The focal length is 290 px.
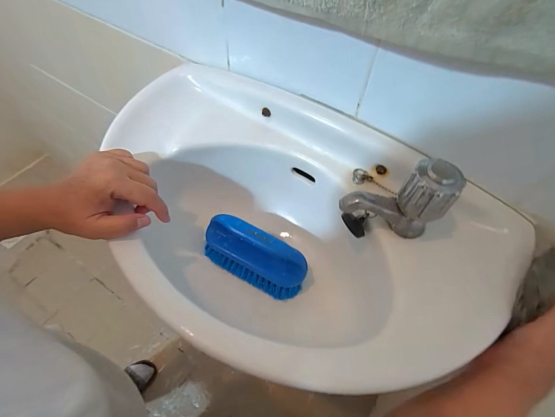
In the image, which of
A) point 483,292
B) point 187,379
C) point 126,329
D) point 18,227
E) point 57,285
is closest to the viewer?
point 483,292

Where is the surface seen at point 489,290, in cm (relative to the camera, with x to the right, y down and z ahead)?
(20.0, 7.7, 27.4)

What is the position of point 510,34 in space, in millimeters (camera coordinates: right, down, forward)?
(157, -117, 195)

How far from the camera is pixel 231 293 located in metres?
0.386

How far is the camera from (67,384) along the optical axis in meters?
0.224

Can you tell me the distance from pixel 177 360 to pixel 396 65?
1.226 metres

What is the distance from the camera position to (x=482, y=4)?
0.625 ft

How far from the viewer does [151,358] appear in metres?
1.128

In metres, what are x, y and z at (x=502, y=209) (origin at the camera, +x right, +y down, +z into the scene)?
(0.247, 0.001, 0.319)

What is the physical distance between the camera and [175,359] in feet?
3.710

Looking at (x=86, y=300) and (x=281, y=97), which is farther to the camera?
(x=86, y=300)

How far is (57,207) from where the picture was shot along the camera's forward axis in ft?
0.947

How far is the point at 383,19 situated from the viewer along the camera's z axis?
0.231 m

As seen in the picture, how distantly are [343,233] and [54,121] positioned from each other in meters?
1.079

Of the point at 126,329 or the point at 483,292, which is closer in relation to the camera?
the point at 483,292

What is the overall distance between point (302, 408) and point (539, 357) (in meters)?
0.997

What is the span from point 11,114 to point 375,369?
125.8 cm

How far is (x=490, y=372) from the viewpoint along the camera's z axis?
251 millimetres

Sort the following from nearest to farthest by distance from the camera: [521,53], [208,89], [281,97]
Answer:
1. [521,53]
2. [281,97]
3. [208,89]

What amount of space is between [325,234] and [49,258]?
5.154 ft

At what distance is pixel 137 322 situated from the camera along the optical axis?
1.227m

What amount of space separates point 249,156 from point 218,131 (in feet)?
0.198

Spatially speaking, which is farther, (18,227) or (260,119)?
(260,119)
